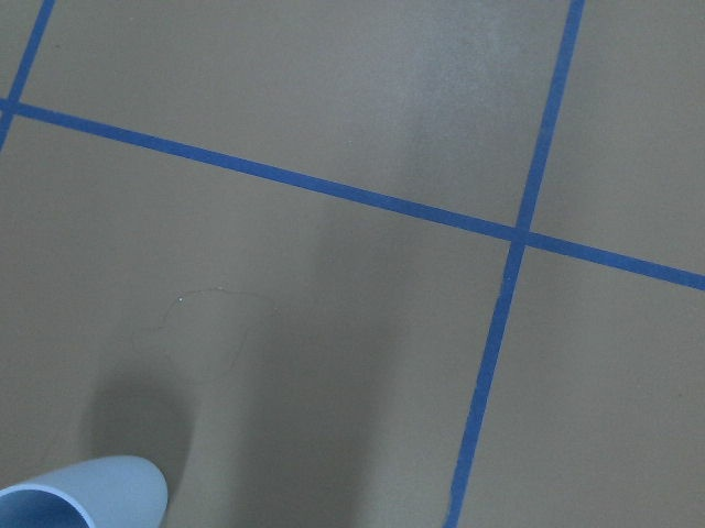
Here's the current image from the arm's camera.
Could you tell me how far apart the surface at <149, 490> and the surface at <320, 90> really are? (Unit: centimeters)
30
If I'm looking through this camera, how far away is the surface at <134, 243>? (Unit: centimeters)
38
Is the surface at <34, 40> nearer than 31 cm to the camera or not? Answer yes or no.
No
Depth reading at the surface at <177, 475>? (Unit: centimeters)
36
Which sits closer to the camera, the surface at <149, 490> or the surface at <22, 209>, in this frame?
surface at <149, 490>
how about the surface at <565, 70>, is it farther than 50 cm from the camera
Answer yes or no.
No
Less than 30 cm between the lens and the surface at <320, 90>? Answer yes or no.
No
